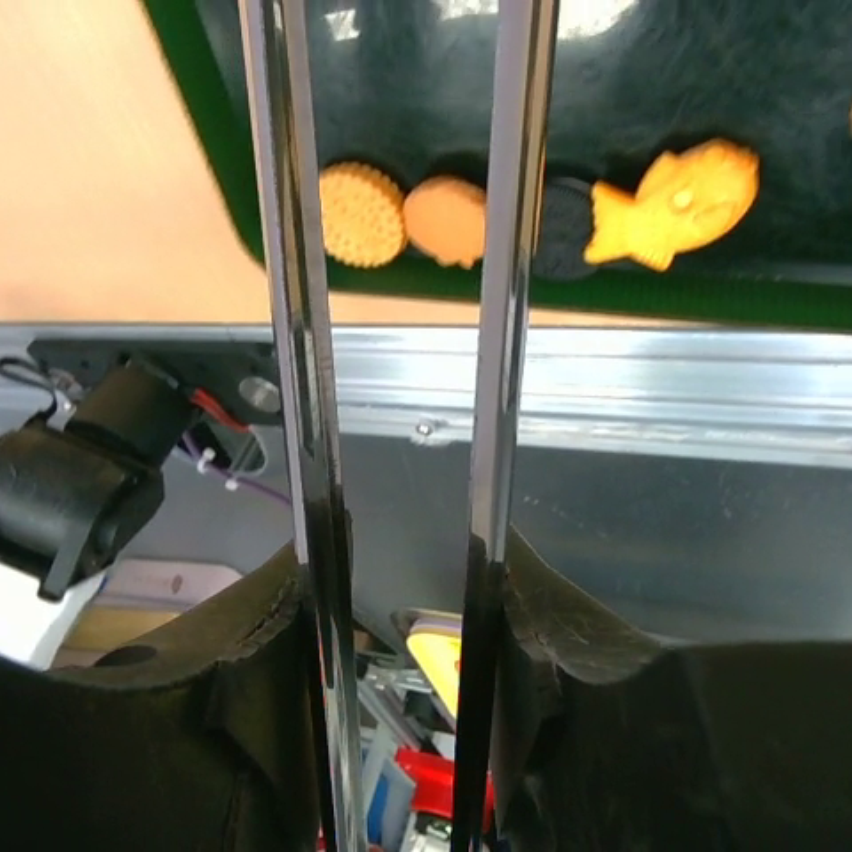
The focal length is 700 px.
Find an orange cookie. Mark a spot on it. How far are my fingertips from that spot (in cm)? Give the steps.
Where the fingertips would meet: pixel (411, 522), depth ≈ 14.9 cm
Orange cookie: pixel (364, 231), depth ≈ 31.1 cm
Ahead = object depth - fingertip depth = 31.1 - 14.9 = 16.2 cm
Right of the fingertips ≈ -2.7 cm
Down from the fingertips ≈ -10.8 cm
Distance = sqrt(ahead^2 + right^2 + down^2) = sqrt(16.2^2 + (-2.7)^2 + (-10.8)^2) = 19.7 cm
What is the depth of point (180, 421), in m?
0.455
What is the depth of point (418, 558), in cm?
56.7
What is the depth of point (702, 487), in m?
0.401
